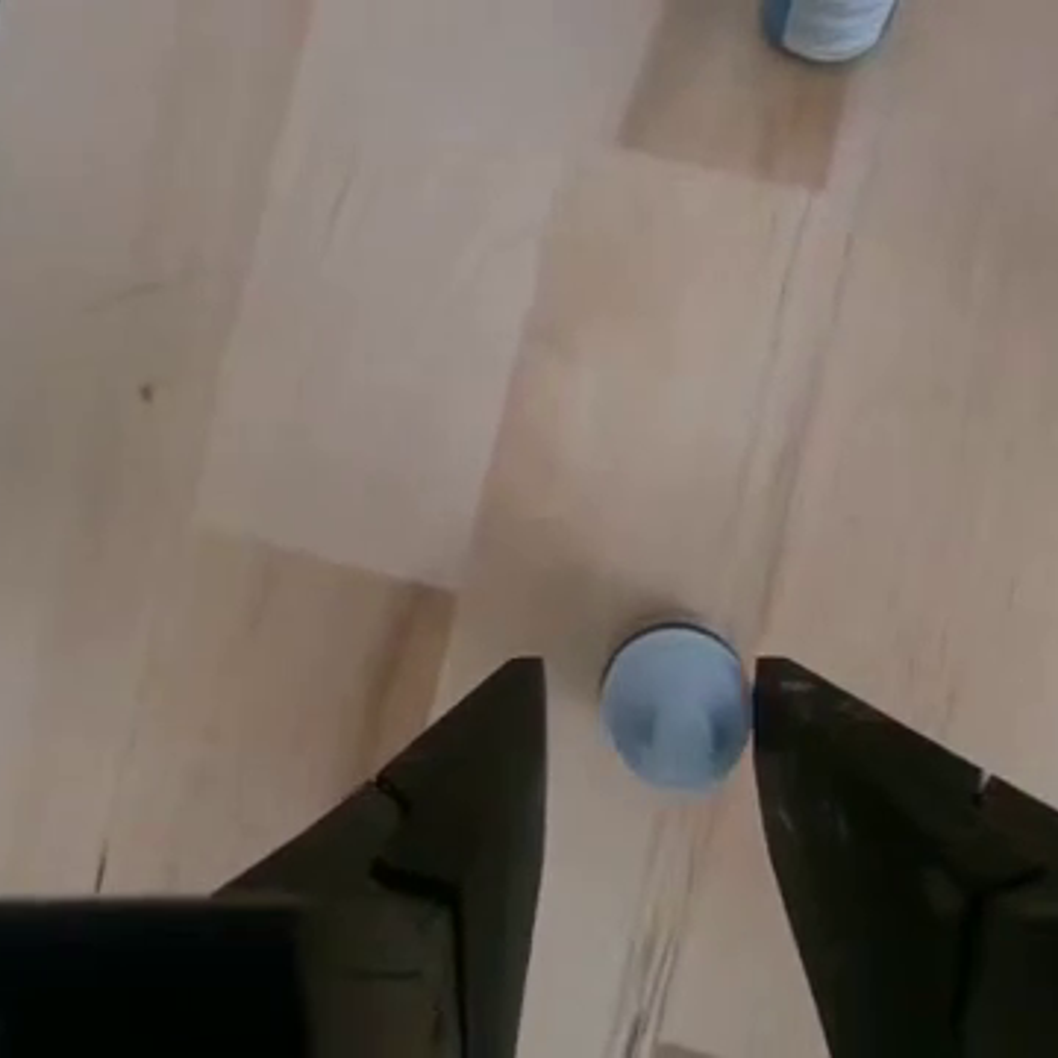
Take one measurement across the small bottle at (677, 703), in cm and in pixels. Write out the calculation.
Real size ≈ 1.8 cm
Edge pixels: (677, 624), (677, 789)
Size in pixels = 789 - 624 = 165 px
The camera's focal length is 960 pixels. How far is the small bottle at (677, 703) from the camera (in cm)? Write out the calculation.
Distance from the camera = focal length · real size / size in pixels = 960 · 1.8 / 165 = 10.5 cm
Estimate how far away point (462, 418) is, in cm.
14.3
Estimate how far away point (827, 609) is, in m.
0.138
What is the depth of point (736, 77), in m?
0.140
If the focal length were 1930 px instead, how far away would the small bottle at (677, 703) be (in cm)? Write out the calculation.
Distance from the camera = focal length · real size / size in pixels = 1930 · 1.8 / 165 = 21.1 cm
